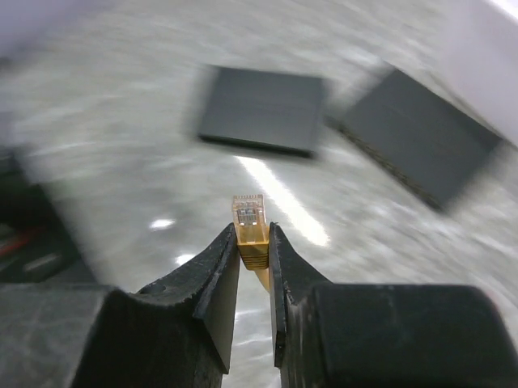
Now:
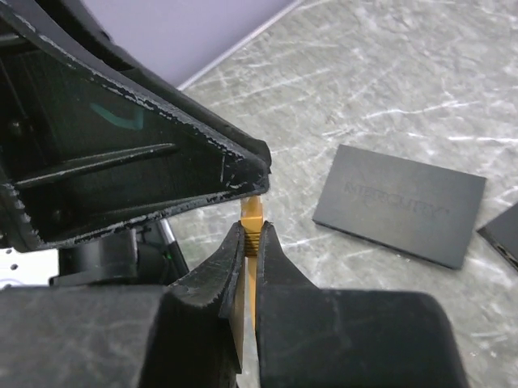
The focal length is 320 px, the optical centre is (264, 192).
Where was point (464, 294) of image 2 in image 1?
[318, 176]
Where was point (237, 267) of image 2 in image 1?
on the gripper
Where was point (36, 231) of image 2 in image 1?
out of view
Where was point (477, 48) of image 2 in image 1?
out of view
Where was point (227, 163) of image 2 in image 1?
moved
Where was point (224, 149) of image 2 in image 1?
moved
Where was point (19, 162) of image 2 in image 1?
out of view
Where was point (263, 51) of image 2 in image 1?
out of view
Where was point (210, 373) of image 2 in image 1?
on the gripper
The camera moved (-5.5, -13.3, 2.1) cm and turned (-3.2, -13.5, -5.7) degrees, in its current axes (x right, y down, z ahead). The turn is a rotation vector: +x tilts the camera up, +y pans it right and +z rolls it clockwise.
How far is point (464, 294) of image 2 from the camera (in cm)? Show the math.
Same point in image 1: (318, 176)
Lens distortion: small
Without the rotation = (318, 176) rotated by (3.2, 13.5, 5.7) degrees = (403, 166)
Disparity in y = 166 - 294 = -128 px
Pixels from centre = 166 - 192 = -26 px
Depth = (focal length * move down - pixels from centre * move ahead) / disparity = (320 * (-13.3) - (-26) * 2.1) / (-128) = (-4256 - (-54.6)) / (-128) = -4201.4 / (-128) = 32.8 cm
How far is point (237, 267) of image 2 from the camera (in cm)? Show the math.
Same point in image 1: it moves with the camera, so can't triangulate
Depth ≈ 9.4 cm
